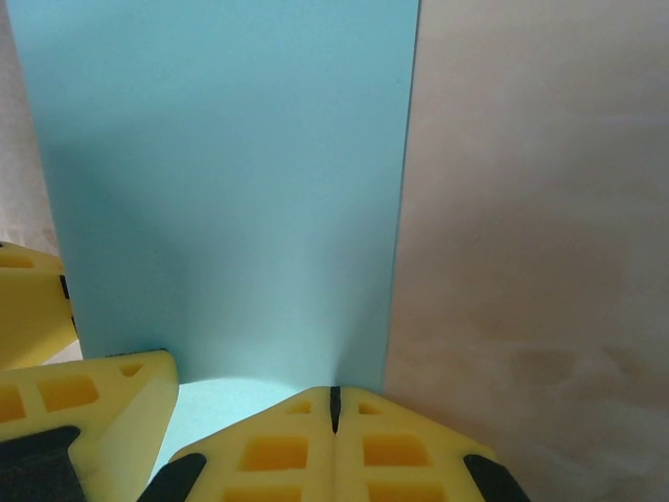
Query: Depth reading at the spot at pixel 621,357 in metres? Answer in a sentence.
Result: It's roughly 0.061 metres from the lens.
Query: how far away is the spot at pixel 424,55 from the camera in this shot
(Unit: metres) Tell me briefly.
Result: Estimated at 0.064 metres.
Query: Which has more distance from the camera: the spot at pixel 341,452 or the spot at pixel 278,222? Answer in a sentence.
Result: That would be the spot at pixel 278,222.
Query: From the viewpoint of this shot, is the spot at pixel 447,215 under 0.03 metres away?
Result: No.
